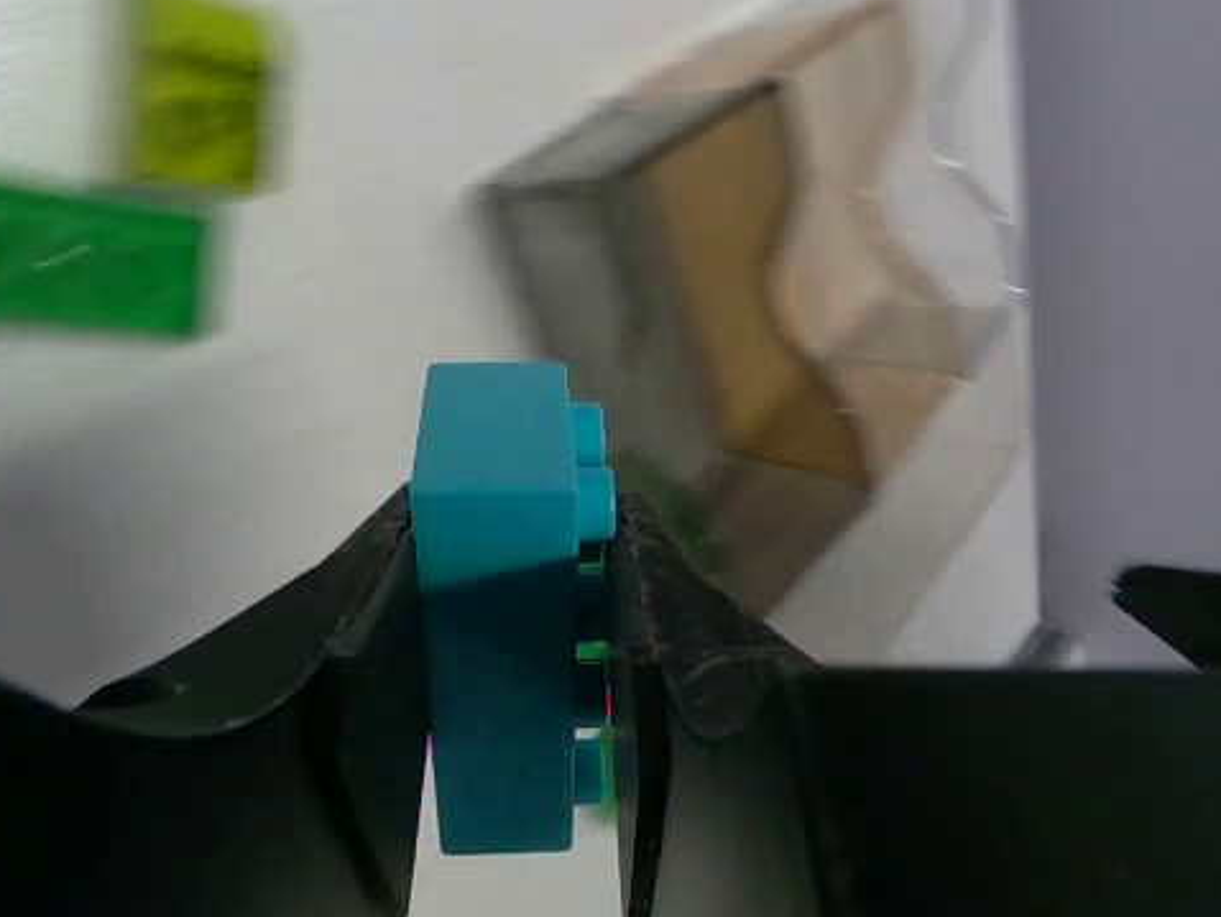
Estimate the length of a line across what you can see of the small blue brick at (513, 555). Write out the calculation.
Physical size ≈ 6.7 cm
Opposite edges: (513, 363), (513, 851)
Size in the image = 851 - 363 = 488 px
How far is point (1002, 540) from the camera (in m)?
0.67
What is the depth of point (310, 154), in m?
0.27
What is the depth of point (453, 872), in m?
0.34
